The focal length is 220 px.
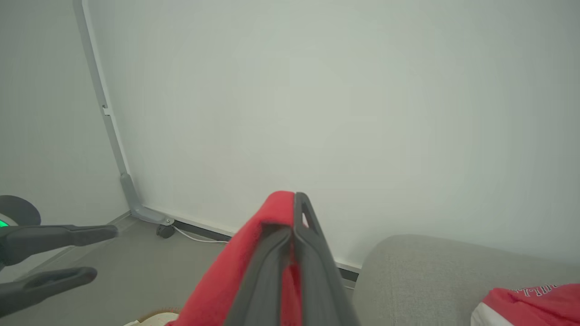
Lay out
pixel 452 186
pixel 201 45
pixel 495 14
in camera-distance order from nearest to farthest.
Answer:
pixel 495 14 → pixel 452 186 → pixel 201 45

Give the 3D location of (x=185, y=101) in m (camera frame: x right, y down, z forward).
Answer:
(-0.323, -0.188, 0.704)

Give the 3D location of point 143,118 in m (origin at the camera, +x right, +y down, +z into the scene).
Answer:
(-0.511, -0.154, 0.785)

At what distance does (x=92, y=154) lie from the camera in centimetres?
76.5

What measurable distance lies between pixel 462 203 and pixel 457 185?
5.2cm

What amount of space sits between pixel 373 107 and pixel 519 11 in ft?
0.97

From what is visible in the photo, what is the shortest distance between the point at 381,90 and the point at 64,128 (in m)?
0.92

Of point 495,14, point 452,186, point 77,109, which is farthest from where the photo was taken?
point 77,109

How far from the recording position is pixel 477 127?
480 mm

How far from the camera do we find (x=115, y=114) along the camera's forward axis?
32.13 inches

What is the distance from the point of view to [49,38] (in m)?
0.61

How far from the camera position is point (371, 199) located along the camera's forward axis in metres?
0.62

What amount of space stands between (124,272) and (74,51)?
72.5cm

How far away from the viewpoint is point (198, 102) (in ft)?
2.26

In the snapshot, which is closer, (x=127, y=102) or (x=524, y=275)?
(x=524, y=275)

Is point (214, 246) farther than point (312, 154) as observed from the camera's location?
Yes

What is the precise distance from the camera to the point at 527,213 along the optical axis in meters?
0.50

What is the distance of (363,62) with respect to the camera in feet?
1.68

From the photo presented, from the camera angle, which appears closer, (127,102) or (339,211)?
(339,211)

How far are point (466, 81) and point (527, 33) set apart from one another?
11.9 cm

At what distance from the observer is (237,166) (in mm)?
732

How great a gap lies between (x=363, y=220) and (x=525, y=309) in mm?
440

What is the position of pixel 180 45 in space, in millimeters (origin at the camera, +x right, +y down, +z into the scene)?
(-303, -326, 638)
